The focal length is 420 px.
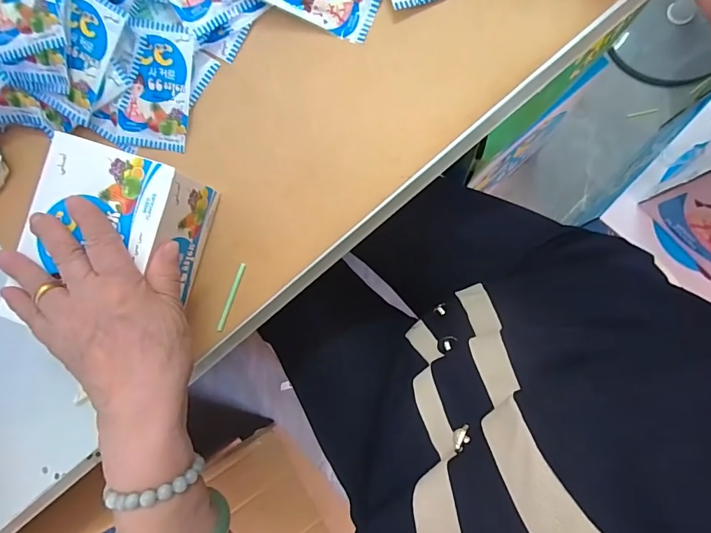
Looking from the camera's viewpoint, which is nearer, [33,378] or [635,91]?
[33,378]

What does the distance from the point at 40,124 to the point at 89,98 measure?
65mm

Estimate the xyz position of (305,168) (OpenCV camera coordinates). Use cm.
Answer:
(-4.3, -8.4, 36.1)

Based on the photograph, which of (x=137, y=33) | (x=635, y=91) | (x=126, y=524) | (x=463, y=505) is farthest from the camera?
(x=635, y=91)

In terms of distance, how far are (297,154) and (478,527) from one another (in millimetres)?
299

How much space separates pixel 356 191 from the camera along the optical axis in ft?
1.149

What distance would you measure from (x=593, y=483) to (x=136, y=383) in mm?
256

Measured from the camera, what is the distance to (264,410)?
1.004 m

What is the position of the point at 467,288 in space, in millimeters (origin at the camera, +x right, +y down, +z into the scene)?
(112, 22, 415)

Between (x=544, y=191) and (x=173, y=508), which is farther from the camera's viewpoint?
(x=544, y=191)

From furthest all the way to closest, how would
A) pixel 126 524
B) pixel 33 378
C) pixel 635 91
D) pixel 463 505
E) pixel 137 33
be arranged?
pixel 635 91
pixel 33 378
pixel 137 33
pixel 126 524
pixel 463 505

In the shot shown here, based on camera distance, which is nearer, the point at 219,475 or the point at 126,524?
the point at 126,524

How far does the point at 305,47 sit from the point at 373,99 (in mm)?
78

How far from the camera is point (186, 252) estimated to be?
1.101 ft

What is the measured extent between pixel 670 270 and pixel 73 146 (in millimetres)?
841

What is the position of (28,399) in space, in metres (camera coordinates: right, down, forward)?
(-0.342, 0.140, 0.438)

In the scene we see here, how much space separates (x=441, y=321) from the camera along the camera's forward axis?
1.285 ft

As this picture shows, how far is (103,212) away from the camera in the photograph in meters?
0.299

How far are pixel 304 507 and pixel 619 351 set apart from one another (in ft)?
1.453

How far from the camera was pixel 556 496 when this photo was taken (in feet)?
0.564

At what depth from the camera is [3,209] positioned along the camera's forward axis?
402 millimetres

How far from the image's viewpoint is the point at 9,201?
404 millimetres

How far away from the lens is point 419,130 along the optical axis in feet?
1.134
